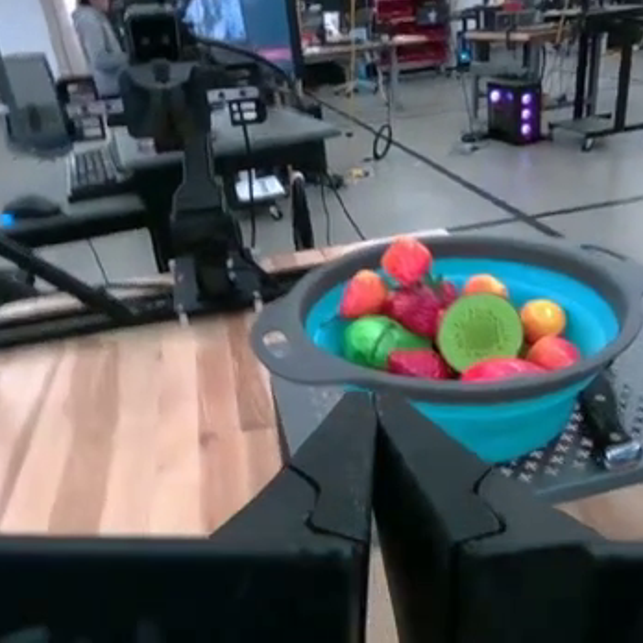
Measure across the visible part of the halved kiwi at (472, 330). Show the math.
Physical span ≈ 4.9 cm
Opposite edges: (436, 341), (518, 317)
Span in pixels = √((518 - 436)² + (341 - 317)²) = 85 px
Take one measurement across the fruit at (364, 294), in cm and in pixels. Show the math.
Physical span ≈ 3.2 cm
Opposite edges: (357, 317), (372, 271)
Span in pixels = √((372 - 357)² + (317 - 271)²) = 48 px
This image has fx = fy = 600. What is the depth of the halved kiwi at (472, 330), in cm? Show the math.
Distance = focal length × physical span / span in pixels = 600 × 4.9 / 85 = 34.6 cm
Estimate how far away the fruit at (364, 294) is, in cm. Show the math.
Distance = focal length × physical span / span in pixels = 600 × 3.2 / 48 = 40.0 cm
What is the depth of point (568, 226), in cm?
340.3
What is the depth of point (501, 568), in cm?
5.0
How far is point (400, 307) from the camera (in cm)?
38.7
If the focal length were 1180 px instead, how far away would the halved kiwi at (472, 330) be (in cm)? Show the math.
Distance = focal length × physical span / span in pixels = 1180 × 4.9 / 85 = 68.0 cm
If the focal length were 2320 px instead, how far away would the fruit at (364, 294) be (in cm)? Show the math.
Distance = focal length × physical span / span in pixels = 2320 × 3.2 / 48 = 154.7 cm
